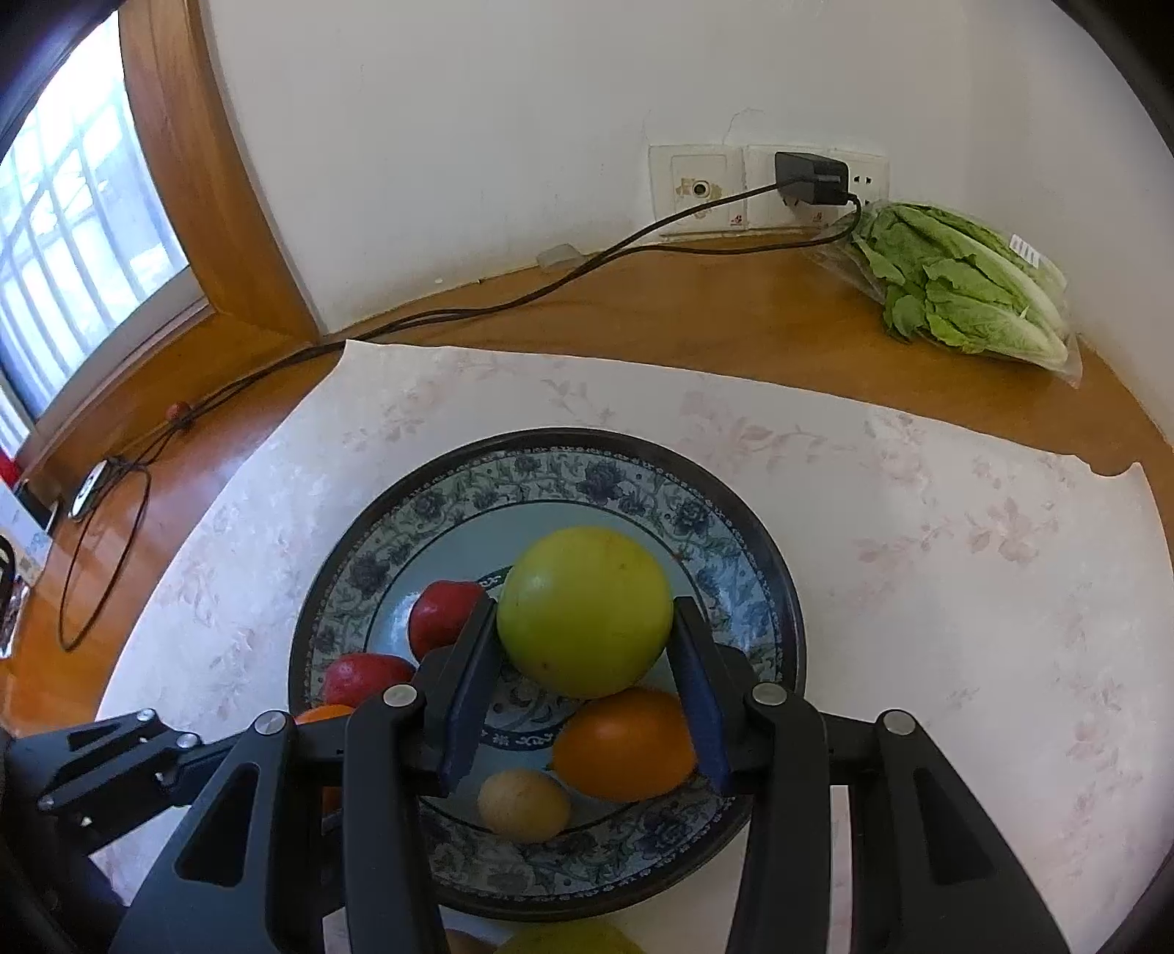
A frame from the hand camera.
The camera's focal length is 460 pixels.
**how wide the big green fruit located at [585, 610] is?
[A] 1.1 inches
[B] 1.6 inches**
B

**Pick the farther one: the big green fruit located at [585, 610] or the plate.
[A] the plate
[B] the big green fruit**
A

**Calculate the distance from the big green fruit located at [585, 610] to the plate located at [467, 514].
[A] 3.9 inches
[B] 7.6 inches**
A

